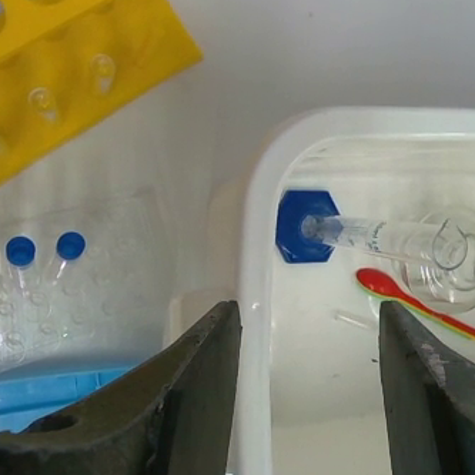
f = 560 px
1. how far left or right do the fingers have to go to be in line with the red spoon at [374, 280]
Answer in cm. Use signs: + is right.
4.8
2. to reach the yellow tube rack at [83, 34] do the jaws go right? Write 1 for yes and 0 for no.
0
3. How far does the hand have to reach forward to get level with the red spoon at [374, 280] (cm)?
16.5
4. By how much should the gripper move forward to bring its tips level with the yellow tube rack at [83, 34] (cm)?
22.1
